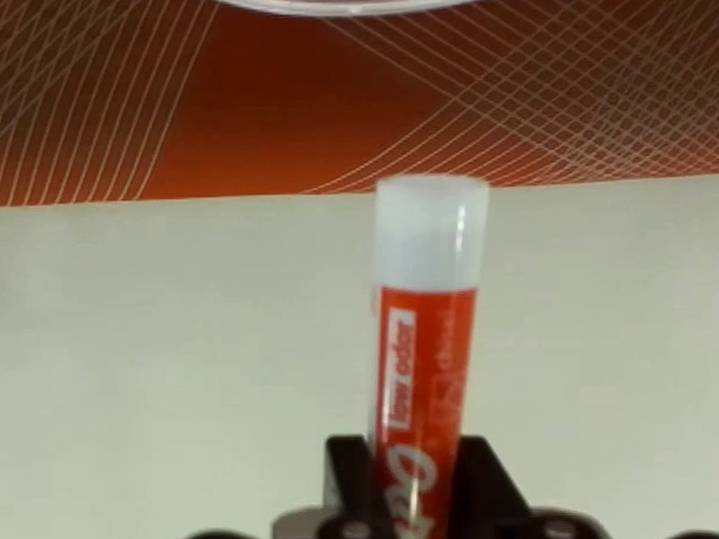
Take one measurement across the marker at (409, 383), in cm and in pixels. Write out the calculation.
Physical span ≈ 1.5 cm
Edge pixels: (377, 380), (466, 389)
Apparent span = √((466 − 377)² + (389 − 380)²) = 89 px
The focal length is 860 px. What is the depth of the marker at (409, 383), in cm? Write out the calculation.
Depth = focal length × physical span / apparent span = 860 × 1.5 / 89 = 14.5 cm
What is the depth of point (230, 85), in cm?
84.9
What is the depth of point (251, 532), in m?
1.069
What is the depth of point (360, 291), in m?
1.043
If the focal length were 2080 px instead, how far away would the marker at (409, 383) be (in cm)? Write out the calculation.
Depth = focal length × physical span / apparent span = 2080 × 1.5 / 89 = 35.1 cm
